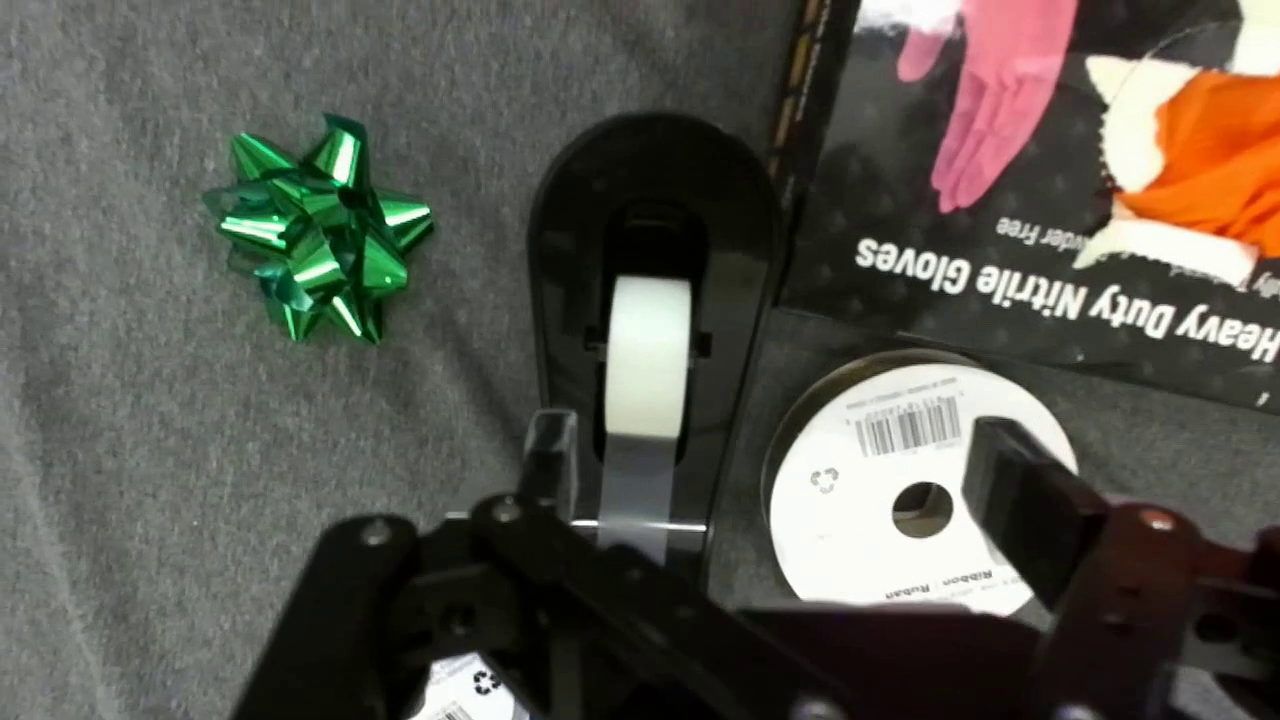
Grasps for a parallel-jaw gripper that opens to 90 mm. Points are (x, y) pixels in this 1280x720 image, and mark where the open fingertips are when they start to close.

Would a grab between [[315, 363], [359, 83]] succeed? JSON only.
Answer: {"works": true}

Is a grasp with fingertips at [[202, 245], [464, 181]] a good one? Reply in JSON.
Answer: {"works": true}

